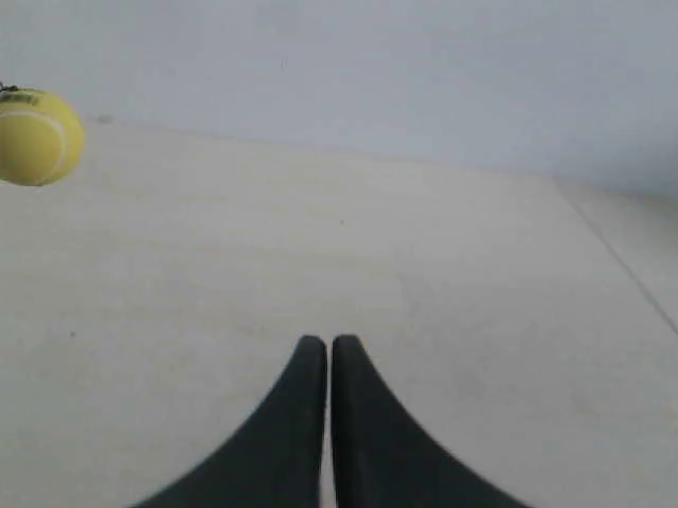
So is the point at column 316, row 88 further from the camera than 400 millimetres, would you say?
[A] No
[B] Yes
[B]
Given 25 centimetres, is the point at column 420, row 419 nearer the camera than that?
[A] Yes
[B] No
[B]
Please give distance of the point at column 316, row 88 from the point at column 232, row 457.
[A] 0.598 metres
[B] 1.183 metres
[A]
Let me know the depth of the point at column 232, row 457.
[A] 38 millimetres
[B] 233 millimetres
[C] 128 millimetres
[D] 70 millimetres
[D]
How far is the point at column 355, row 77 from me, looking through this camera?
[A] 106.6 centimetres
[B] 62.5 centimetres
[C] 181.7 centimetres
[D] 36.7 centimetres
[B]
